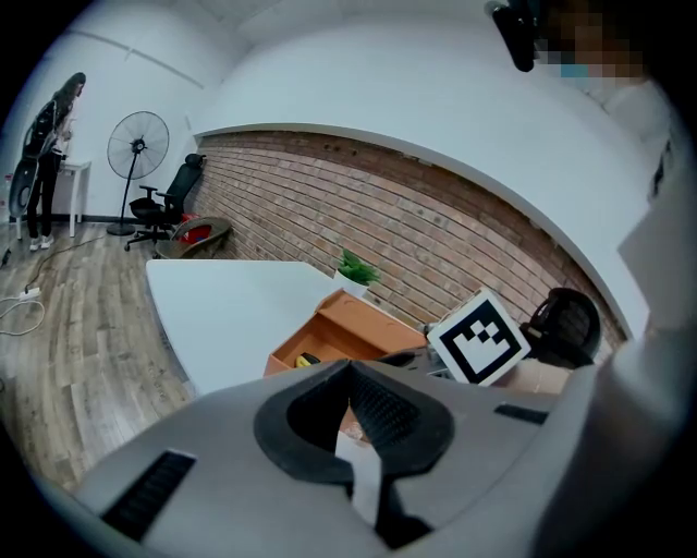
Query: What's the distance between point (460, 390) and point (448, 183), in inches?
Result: 34.4 inches.
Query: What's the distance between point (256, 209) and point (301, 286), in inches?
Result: 35.4 inches.
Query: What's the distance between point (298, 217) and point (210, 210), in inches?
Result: 46.3 inches.
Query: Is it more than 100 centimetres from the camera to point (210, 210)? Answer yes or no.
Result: Yes.
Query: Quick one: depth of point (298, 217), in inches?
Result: 36.3 inches.
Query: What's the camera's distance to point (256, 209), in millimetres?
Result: 1043 millimetres.
